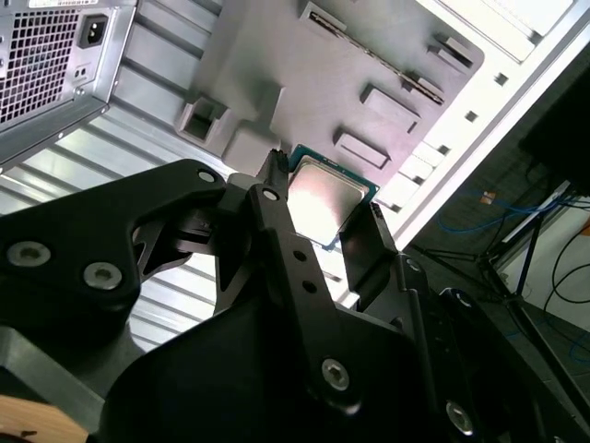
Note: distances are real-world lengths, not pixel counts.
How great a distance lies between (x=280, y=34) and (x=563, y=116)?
119.0 centimetres

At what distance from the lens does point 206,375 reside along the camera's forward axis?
62 mm

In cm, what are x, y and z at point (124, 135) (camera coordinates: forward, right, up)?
(36.9, -17.2, 8.6)

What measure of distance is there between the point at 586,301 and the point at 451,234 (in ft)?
2.016

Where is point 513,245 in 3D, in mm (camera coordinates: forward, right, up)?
(1310, 792, -96)

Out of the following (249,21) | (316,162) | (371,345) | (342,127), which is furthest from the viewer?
(342,127)

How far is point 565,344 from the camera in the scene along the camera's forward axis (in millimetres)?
1714

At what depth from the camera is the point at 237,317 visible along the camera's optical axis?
75 millimetres

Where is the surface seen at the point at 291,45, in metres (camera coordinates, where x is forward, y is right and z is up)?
(0.316, -0.002, 0.151)

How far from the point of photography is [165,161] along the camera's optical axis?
1.260 feet

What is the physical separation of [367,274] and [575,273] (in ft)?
5.333

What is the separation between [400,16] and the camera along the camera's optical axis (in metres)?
0.303

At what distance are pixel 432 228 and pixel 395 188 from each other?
1.113 metres

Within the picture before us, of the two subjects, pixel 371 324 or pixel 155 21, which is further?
pixel 155 21

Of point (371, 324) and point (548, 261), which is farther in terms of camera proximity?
point (548, 261)

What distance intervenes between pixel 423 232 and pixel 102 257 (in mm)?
1468

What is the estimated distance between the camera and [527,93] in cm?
33.9

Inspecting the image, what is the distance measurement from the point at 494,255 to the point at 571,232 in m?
0.255

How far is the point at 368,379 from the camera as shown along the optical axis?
0.240ft

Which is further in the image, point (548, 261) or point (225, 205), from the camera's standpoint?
point (548, 261)

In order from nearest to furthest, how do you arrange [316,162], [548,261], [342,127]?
1. [316,162]
2. [342,127]
3. [548,261]

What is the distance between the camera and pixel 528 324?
109.7 centimetres

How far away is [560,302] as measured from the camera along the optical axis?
1.449m
